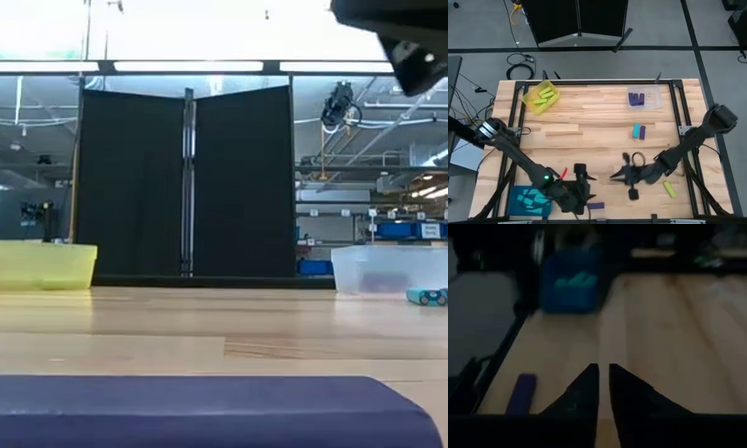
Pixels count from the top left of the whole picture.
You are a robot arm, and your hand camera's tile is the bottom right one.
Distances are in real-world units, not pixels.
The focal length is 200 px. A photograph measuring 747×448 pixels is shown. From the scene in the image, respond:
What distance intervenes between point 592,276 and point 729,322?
302mm

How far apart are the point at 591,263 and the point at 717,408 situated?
39.4 cm

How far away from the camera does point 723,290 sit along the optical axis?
18.77 inches

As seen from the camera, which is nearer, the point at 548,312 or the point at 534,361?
the point at 534,361

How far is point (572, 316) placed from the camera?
0.406 m

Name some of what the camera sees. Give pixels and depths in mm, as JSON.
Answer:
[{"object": "purple block", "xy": [523, 392], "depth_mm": 257}]

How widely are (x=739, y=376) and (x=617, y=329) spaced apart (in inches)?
7.64

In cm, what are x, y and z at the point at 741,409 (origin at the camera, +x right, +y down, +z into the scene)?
(17.5, 9.0, 25.4)

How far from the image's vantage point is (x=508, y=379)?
0.289 metres

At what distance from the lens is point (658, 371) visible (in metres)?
0.300

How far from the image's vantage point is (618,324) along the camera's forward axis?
38.6 centimetres

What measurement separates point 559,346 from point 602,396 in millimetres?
120

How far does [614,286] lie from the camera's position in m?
0.502

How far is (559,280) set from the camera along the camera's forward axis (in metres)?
0.496

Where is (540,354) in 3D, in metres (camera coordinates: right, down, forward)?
(-0.094, 0.030, 0.328)

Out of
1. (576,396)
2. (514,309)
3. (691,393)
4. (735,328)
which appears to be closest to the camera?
(576,396)

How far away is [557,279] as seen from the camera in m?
0.502

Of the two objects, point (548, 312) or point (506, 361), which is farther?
point (548, 312)
